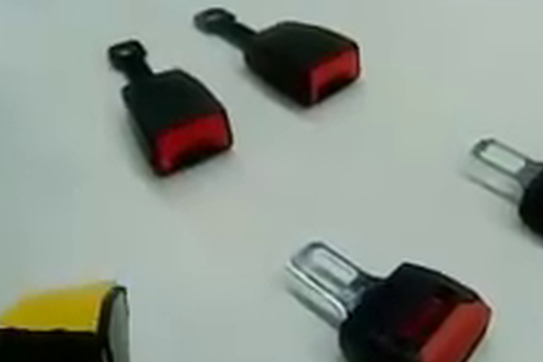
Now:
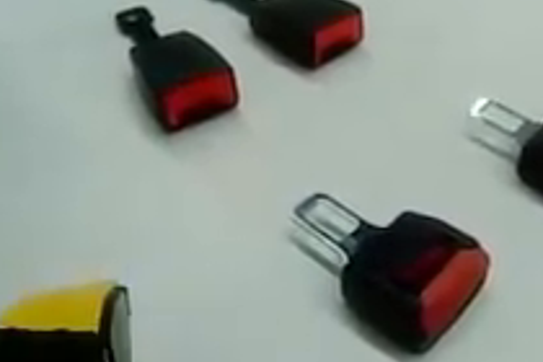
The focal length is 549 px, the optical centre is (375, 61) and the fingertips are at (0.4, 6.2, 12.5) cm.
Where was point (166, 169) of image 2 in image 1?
[159, 214]
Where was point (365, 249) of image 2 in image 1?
[364, 303]
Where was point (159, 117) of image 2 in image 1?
[151, 160]
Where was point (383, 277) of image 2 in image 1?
[383, 334]
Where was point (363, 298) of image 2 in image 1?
[362, 354]
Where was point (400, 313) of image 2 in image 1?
out of view
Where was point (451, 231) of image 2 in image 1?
[451, 284]
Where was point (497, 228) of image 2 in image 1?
[498, 276]
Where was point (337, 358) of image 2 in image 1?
out of view
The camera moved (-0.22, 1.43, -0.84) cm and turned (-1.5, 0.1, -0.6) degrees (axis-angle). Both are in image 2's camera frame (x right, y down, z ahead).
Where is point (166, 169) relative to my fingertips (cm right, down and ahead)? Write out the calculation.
Same point in image 1: (159, 214)
Lens distortion: too large to triangulate
Estimated depth ≈ 27.5 cm
Right of the camera ≈ -11.2 cm
Down from the camera ≈ 5.8 cm
From the fingertips = (right, down, depth) − fingertips = (-11.2, 5.8, 27.5) − (0.4, 6.2, 12.5) = (-11.6, -0.4, 15.0) cm
Would closing now pinch that exact spot? no
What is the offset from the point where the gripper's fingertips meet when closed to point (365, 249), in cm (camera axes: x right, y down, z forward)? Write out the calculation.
Same point in image 1: (364, 303)
Lens distortion: too large to triangulate
Estimated depth ≈ 21.4 cm
Right of the camera ≈ -0.4 cm
Down from the camera ≈ 7.6 cm
From the fingertips = (right, down, depth) − fingertips = (-0.4, 7.6, 21.4) − (0.4, 6.2, 12.5) = (-0.8, 1.4, 8.9) cm
Would closing now pinch that exact spot? no
